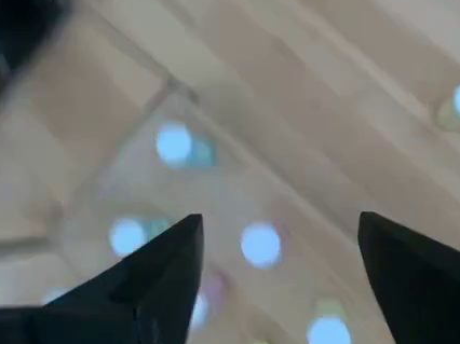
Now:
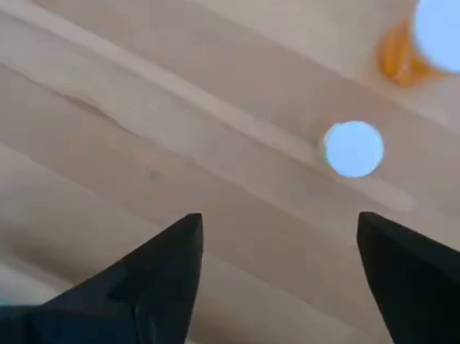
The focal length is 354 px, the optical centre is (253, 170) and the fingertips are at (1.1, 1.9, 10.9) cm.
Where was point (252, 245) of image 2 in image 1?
[367, 169]
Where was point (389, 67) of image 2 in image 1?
out of view
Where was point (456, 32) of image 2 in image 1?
out of view
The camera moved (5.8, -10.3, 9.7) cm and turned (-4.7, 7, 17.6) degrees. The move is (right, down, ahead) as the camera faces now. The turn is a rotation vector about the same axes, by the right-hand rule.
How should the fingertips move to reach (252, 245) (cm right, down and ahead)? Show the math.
In image 1: (367, 169)
Lens distortion: small
With the camera's turn undone = (367, 169) rotated by (4.7, -7, -17.6) degrees = (312, 114)
Shift in y = 114 - 245 = -131 px
Pixels from centre = 114 - 170 = -56 px
Depth = (focal length * move down - pixels from centre * move ahead) / shift = (354 * (-10.3) - (-56) * 9.7) / (-131) = (-3646.2 - (-543.2)) / (-131) = -3103 / (-131) = 23.7 cm
Right of the camera = (x - centre x) * depth / focal length = (252 - 253) * 23.7 / 354 = -0.1 cm
Down from the camera = (y - centre y) * depth / focal length = (245 - 170) * 23.7 / 354 = 5.0 cm
From the fingertips = (right, down, depth) - fingertips = (-0.1, 5.0, 23.7) - (1.1, 1.9, 10.9) = (-1.2, 3.1, 12.8) cm
Would closing now pinch that exact spot? no
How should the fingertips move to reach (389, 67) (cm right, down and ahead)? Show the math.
In image 1: out of view, so can't triangulate
Depth by eye ≈ 21.3 cm
Right of the camera ≈ 8.3 cm
Down from the camera ≈ -6.3 cm
From the fingertips = (right, down, depth) - fingertips = (8.3, -6.3, 21.3) - (1.1, 1.9, 10.9) = (7.2, -8.2, 10.4) cm
Would closing now pinch that exact spot? no
